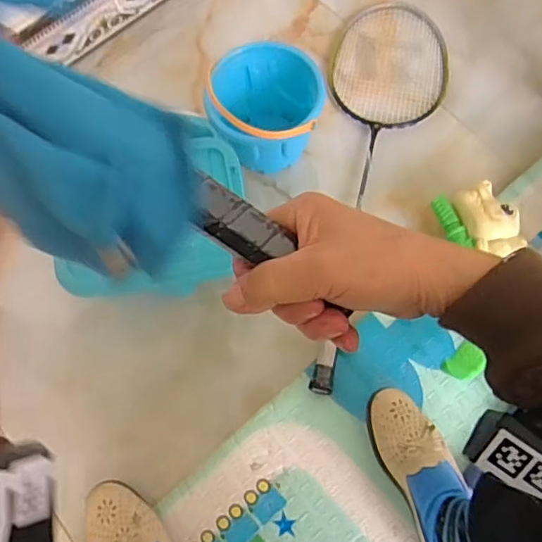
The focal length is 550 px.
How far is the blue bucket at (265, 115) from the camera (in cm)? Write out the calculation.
Edges: (265, 41), (265, 174)
Real span ≈ 19.8 cm
Span in pixels = 174 - 41 = 133 px
Distance = focal length · real span / span in pixels = 550 · 19.8 / 133 = 81.9 cm
